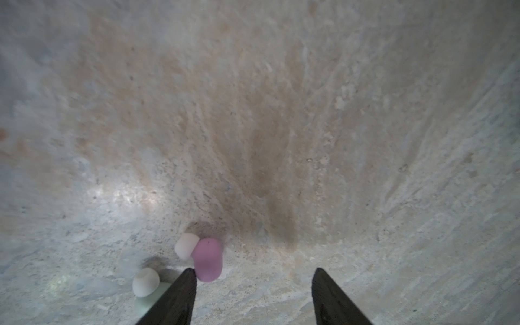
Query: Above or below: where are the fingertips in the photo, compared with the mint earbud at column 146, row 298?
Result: above
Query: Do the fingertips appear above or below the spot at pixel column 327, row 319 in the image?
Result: above
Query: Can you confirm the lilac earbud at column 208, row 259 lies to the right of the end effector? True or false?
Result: false
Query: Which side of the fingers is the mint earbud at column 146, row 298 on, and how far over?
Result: 5.2 cm to the left
